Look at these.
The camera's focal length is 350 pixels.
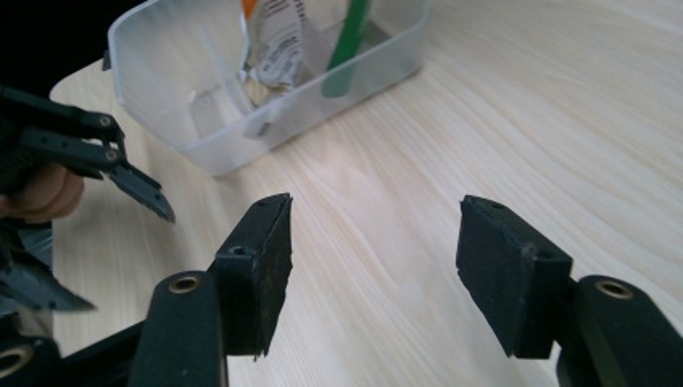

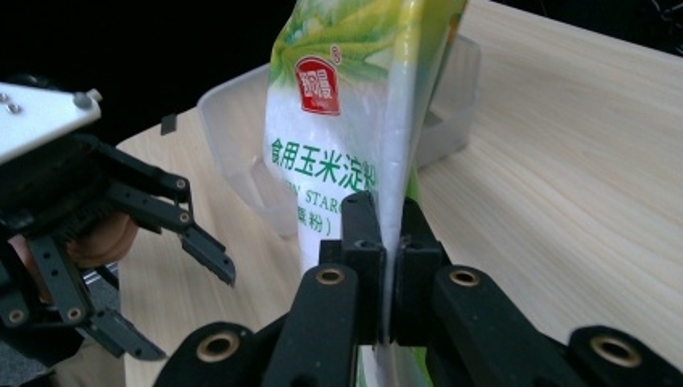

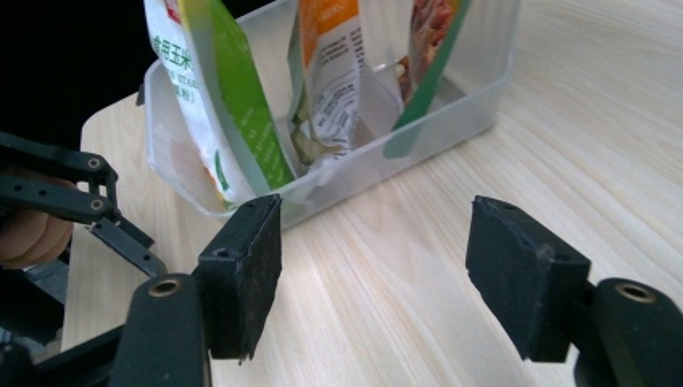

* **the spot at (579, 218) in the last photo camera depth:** 20.8 centimeters
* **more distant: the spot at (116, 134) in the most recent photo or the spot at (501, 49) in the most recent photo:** the spot at (116, 134) in the most recent photo
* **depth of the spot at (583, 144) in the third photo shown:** 23.7 centimeters
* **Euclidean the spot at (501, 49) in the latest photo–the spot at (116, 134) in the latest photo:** 40.1 centimeters
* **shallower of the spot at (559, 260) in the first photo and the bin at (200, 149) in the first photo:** the spot at (559, 260) in the first photo
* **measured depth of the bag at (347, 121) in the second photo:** 12.2 centimeters
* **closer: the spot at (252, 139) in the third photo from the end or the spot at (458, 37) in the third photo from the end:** the spot at (252, 139) in the third photo from the end
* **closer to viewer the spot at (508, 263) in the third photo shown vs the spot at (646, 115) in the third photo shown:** the spot at (508, 263) in the third photo shown
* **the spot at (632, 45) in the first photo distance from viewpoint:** 26.9 centimeters
